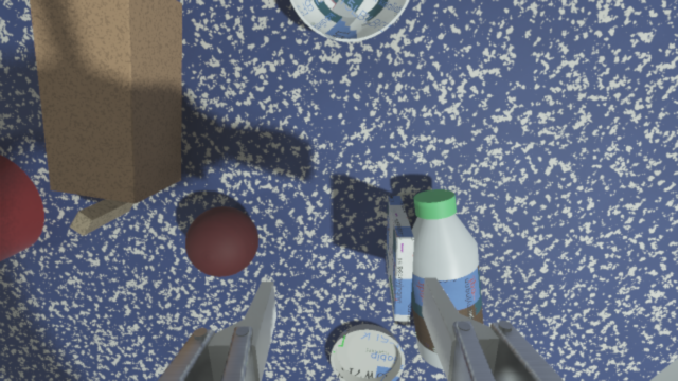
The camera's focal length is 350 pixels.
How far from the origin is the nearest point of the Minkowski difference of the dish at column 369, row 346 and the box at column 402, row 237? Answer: 6.7 cm.
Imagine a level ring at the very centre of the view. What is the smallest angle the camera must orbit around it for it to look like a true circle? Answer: 17°.
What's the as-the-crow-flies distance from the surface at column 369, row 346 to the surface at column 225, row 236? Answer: 18.0 cm.
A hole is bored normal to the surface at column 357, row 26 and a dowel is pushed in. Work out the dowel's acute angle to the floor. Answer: 38°.
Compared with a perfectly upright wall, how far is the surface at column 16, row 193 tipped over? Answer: 0°.
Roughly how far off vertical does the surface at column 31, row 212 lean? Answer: 0°.
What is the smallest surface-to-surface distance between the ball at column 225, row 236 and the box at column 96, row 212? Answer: 6.2 cm.
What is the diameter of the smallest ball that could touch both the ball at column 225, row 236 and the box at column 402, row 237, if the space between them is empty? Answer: 10.6 cm.
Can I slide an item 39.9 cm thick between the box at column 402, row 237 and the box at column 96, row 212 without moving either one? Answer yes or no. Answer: No.
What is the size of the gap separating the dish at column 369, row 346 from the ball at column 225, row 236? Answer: 11.3 cm.
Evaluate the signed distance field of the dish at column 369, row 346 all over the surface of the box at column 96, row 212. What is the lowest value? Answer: 22.3 cm.
